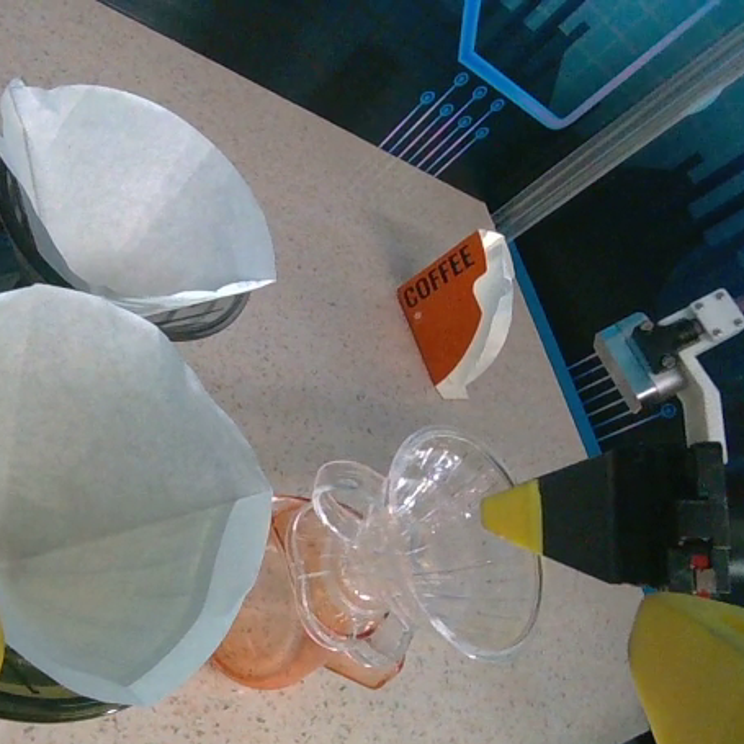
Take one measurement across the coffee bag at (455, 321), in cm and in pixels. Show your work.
True size: about 10.2 cm
Endpoints: (415, 338), (512, 298)
Size in pixels = sqrt((512 - 415)^2 + (338 - 298)^2) = 105 px
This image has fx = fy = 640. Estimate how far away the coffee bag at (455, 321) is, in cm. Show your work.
Distance = focal length * true size / size in pixels = 640 * 10.2 / 105 = 62.2 cm
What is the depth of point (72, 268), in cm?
26.5
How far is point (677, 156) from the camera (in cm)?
81.5
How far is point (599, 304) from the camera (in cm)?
87.4
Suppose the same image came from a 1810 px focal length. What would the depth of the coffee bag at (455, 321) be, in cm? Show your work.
Distance = focal length * true size / size in pixels = 1810 * 10.2 / 105 = 175.8 cm
